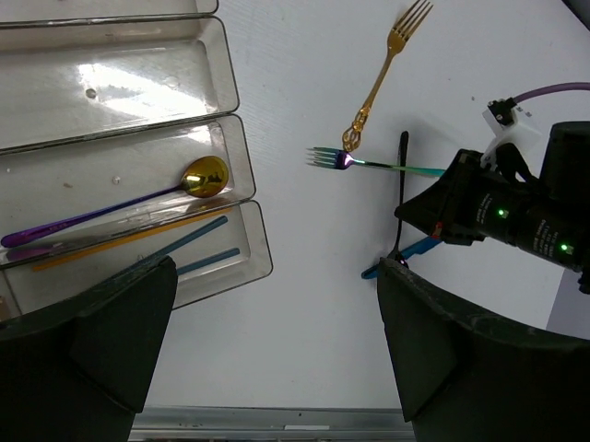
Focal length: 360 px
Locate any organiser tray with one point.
(235, 101)
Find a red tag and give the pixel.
I can't find the red tag in this picture.
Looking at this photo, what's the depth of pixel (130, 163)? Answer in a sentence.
That's 340 millimeters.
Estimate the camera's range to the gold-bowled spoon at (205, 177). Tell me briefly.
362 millimeters from the camera.
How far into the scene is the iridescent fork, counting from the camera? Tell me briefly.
About 458 millimeters from the camera.
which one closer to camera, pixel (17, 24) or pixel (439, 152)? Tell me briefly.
Looks like pixel (17, 24).
